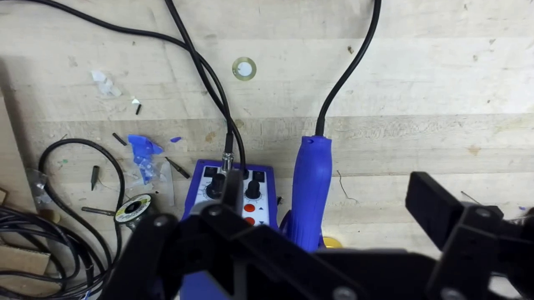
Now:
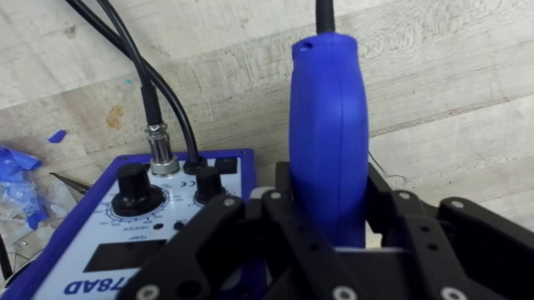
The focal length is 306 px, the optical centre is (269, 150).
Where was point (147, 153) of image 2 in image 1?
[220, 160]
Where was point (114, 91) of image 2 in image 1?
[215, 124]
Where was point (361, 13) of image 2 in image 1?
[355, 117]
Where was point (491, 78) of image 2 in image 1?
[414, 162]
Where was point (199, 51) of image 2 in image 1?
[267, 116]
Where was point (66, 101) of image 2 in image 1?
[188, 123]
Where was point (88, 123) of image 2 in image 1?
[195, 136]
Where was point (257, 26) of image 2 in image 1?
[301, 111]
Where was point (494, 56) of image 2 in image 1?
[418, 151]
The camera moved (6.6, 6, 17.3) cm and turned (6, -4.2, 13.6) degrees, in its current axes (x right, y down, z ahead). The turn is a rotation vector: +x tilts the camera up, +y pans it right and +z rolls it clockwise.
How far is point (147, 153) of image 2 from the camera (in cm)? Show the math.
Match in image 1: (220, 160)
Lens distortion: small
With the camera's turn undone = (220, 160) rotated by (-6, 4.2, -13.6) degrees = (250, 200)
Disparity in x = 250 - 147 = 103 px
Pixels from centre = 250 - 269 = -19 px
Depth = (focal length · move right - pixels from centre · move ahead) / disparity = (306 · 6.6 - (-19) · 17.3) / 103 = (2019.6 - (-328.7)) / 103 = 2348.3 / 103 = 22.8 cm
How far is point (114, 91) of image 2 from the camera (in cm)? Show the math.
Match in image 1: (215, 124)
Lens distortion: small
With the camera's turn undone = (215, 124) rotated by (-6, 4.2, -13.6) degrees = (237, 167)
Disparity in x = 237 - 114 = 123 px
Pixels from centre = 237 - 269 = -32 px
Depth = (focal length · move right - pixels from centre · move ahead) / disparity = (306 · 6.6 - (-32) · 17.3) / 123 = (2019.6 - (-553.6)) / 123 = 2573.2 / 123 = 20.9 cm
